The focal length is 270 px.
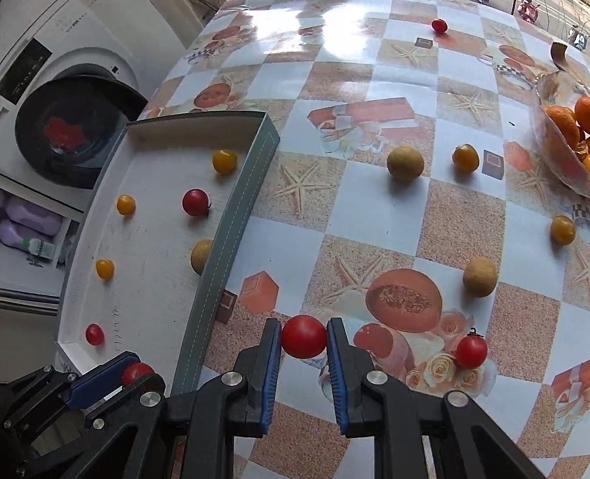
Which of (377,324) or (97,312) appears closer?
(377,324)

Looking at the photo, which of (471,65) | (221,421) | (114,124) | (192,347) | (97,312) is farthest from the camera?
(114,124)

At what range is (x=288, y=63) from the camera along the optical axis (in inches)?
10.37

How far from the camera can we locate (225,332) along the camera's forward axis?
194mm

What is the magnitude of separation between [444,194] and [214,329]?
20.4 centimetres

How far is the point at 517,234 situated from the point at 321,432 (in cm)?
20.4

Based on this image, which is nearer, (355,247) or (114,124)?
(355,247)

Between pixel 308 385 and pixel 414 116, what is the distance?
232mm

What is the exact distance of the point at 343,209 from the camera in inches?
7.68

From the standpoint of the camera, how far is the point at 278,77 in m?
0.259

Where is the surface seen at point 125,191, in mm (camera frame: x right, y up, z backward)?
(-203, 61, -276)

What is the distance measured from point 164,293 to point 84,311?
0.154 meters

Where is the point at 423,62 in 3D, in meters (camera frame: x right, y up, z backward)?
(0.132, 0.190, -0.216)

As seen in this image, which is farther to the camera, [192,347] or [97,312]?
[97,312]

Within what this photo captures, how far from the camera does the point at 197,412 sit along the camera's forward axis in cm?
5.9

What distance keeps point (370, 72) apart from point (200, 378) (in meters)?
0.322

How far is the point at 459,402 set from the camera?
0.188 ft

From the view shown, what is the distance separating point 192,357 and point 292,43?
35.6 centimetres

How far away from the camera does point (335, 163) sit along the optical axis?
0.208m

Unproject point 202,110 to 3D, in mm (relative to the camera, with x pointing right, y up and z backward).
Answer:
(-108, 153, -279)

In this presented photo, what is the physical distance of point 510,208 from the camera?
15.7 cm

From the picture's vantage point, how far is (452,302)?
15.4 cm

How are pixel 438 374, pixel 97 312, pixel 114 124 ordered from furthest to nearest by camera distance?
pixel 114 124
pixel 97 312
pixel 438 374
